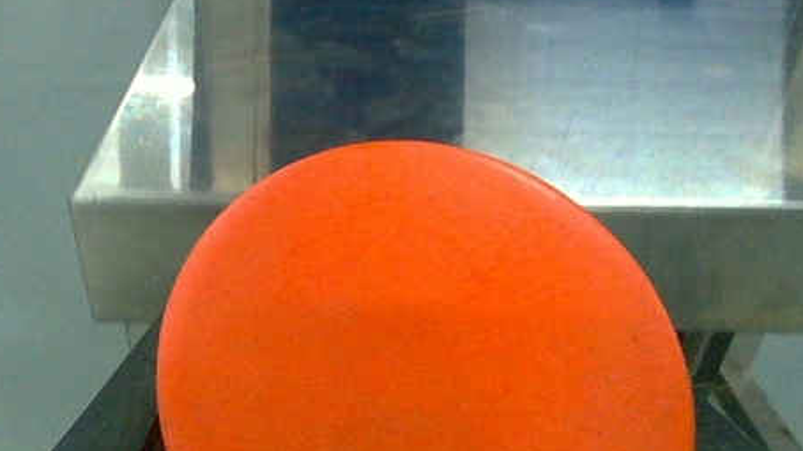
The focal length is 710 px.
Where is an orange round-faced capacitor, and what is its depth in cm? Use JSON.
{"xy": [427, 345], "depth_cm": 6.2}
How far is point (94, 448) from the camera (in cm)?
6.7
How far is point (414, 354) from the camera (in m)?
0.062
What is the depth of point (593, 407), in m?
0.062
